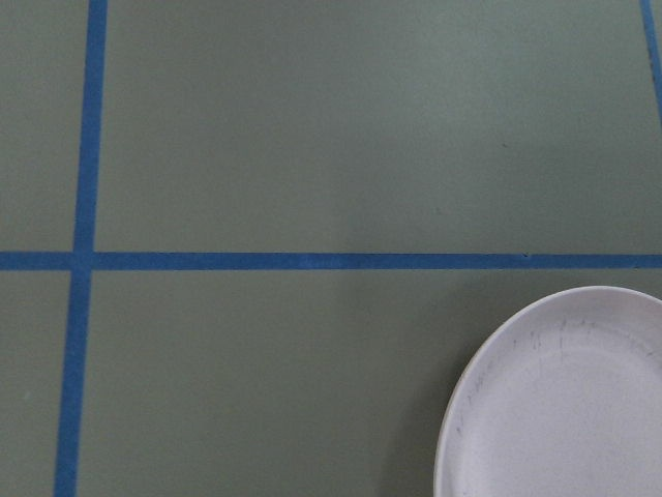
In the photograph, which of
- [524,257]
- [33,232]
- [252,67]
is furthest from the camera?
[524,257]

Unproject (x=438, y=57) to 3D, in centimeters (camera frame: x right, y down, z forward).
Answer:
(7.1, -12.9, 32.2)

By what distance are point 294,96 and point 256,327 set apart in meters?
0.14

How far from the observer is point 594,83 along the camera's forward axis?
1.149ft

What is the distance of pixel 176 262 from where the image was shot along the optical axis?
25.7 cm

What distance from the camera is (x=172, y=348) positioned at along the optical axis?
24.9 cm

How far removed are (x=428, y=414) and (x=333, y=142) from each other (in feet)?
0.56

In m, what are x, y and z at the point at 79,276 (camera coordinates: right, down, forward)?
(-0.128, 0.013, 0.245)

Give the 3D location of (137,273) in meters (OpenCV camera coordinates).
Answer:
(-0.102, 0.012, 0.252)

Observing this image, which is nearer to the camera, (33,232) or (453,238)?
(33,232)

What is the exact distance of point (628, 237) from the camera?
33.2cm

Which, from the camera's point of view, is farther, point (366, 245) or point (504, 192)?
point (504, 192)

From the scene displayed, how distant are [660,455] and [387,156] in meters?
0.25

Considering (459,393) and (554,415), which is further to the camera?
(554,415)

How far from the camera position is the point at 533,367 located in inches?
11.34

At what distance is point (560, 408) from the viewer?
290 mm

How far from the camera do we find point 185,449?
24.2cm

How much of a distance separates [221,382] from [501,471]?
0.544ft

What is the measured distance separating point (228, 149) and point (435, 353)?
16.9 cm

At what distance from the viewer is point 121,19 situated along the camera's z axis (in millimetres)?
275

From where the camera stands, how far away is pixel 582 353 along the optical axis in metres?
0.30

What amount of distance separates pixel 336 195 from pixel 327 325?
77 mm

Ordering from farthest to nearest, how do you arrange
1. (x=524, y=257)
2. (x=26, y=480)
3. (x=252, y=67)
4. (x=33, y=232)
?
1. (x=524, y=257)
2. (x=252, y=67)
3. (x=33, y=232)
4. (x=26, y=480)
